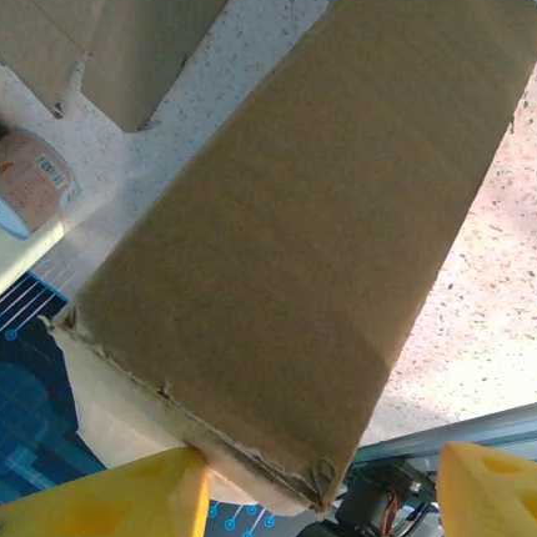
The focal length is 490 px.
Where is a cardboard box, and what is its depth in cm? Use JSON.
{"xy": [246, 321], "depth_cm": 8.1}
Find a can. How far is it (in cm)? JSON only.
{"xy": [19, 181], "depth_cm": 39.1}
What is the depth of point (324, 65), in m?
0.10
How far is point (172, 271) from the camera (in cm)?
7.7
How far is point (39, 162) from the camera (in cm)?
40.2
